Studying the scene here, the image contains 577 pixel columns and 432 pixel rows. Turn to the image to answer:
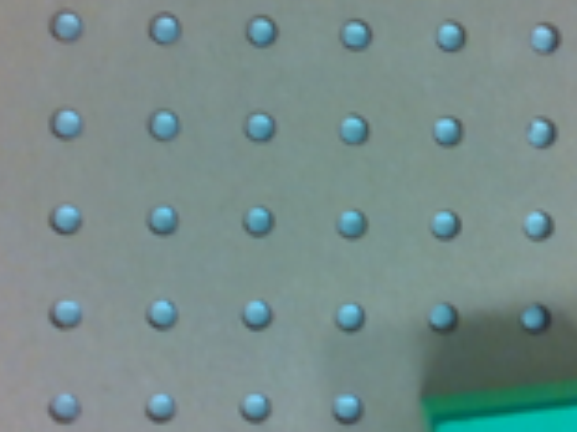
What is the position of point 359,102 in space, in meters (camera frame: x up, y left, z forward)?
(0.030, -0.019, 0.303)

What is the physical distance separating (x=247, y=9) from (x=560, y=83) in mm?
86

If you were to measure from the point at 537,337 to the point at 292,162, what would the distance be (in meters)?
0.08

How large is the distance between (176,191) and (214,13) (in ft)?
0.16

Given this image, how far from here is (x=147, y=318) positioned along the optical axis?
1.007 ft

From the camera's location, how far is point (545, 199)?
306mm

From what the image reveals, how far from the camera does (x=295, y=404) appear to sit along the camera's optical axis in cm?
30.9

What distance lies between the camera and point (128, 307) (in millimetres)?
306

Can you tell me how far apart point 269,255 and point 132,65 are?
6.2cm

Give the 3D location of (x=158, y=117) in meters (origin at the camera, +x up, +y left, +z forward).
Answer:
(0.026, 0.035, 0.305)

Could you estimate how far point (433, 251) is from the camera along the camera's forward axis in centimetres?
30.6

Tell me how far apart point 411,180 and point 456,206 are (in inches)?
0.55

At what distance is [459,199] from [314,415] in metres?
0.07

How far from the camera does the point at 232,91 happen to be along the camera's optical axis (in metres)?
0.30

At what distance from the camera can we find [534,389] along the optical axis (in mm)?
303

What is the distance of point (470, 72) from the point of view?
0.30 meters

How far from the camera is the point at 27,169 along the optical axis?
0.30 m

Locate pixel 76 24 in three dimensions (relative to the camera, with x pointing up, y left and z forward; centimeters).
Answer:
(5.0, 5.6, 30.3)
